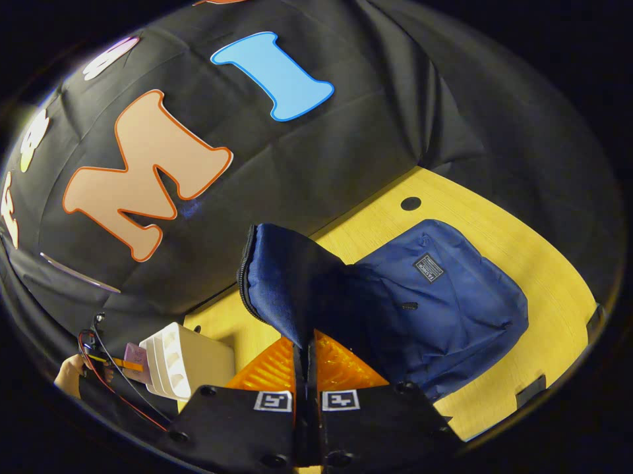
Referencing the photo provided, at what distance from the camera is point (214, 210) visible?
16.97 inches

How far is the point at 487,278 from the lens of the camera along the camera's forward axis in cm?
21.4

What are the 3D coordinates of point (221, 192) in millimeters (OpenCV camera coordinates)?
(-206, -112, 418)

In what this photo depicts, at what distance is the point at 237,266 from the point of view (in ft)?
1.755

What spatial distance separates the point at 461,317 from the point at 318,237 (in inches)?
17.72

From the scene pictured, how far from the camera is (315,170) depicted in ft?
1.549

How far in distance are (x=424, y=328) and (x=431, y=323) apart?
1.1cm

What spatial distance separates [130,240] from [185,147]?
279mm

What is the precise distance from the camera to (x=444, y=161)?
54.7cm

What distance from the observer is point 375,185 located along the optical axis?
1.829 ft

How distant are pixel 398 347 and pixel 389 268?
0.501ft

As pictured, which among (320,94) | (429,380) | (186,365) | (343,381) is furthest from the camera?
(320,94)

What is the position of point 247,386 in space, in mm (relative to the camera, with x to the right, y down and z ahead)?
(-28, 71, 63)

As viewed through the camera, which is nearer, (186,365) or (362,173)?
(186,365)

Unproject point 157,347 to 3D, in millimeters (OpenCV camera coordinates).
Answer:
(-414, 326, 356)

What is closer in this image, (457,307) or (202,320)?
(457,307)

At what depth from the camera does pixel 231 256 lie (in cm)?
51.0

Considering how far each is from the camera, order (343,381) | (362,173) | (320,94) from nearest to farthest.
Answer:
(343,381) < (320,94) < (362,173)

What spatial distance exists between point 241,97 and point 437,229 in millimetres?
482

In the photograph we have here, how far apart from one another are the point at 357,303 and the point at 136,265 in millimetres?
538

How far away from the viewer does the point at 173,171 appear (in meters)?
0.343

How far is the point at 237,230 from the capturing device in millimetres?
479

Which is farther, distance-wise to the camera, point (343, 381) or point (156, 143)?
point (156, 143)
